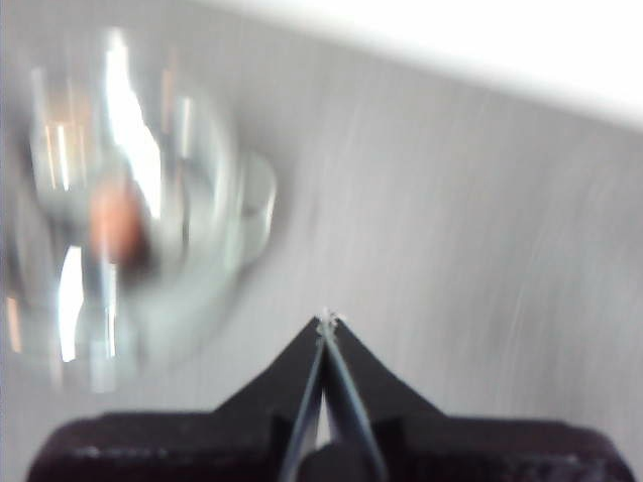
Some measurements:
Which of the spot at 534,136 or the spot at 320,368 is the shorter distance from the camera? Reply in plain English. The spot at 320,368 is nearer.
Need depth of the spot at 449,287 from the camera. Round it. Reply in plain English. It's about 0.53 metres away.
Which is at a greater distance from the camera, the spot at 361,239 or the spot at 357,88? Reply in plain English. The spot at 357,88 is deeper.
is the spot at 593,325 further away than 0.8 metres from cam no
